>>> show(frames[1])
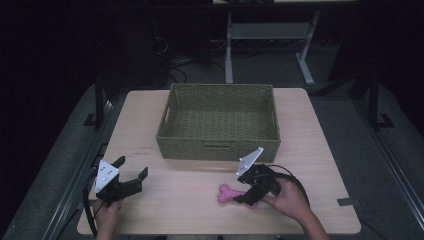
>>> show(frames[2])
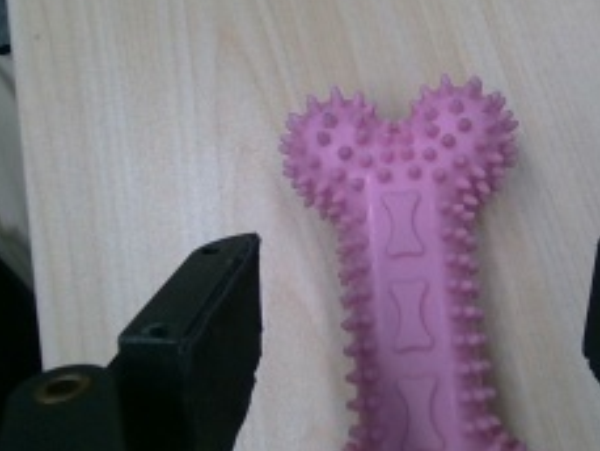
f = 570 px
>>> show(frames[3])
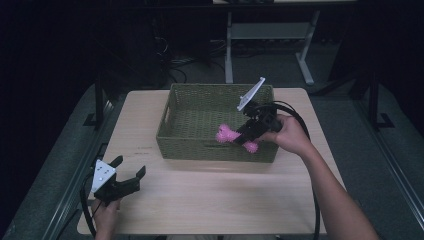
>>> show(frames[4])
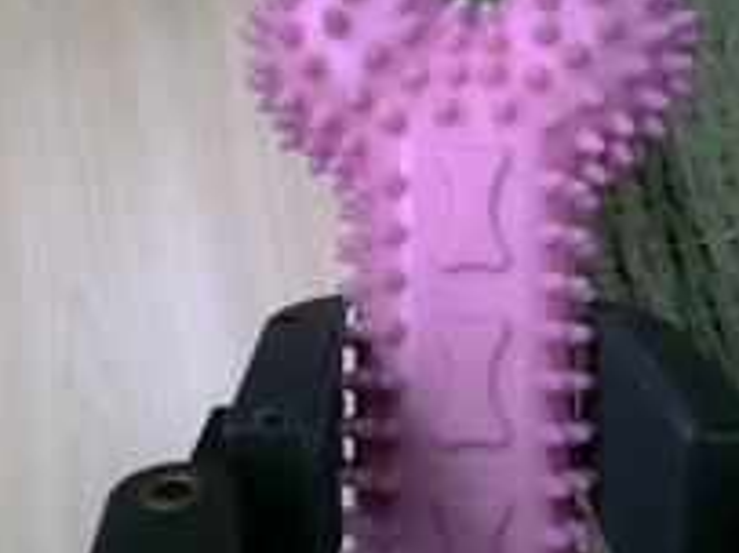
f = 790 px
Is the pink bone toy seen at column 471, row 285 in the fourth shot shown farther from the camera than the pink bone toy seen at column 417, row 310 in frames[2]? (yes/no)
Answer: no
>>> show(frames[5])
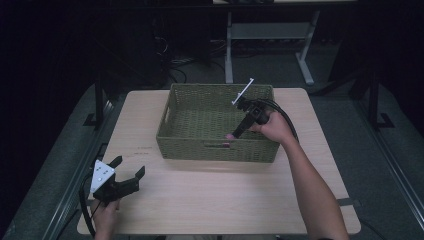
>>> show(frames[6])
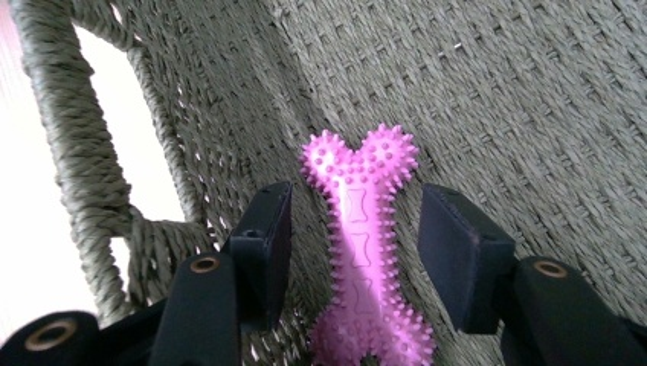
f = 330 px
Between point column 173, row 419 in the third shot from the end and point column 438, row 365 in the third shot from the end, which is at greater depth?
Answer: point column 173, row 419 in the third shot from the end
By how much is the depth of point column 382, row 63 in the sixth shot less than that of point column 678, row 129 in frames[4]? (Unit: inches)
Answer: 3.6 inches
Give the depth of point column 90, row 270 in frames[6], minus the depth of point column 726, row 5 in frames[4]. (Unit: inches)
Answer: -8.2 inches
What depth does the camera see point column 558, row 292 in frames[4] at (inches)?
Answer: 3.1 inches
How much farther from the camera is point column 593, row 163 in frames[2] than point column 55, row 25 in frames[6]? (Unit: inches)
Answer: 1.9 inches
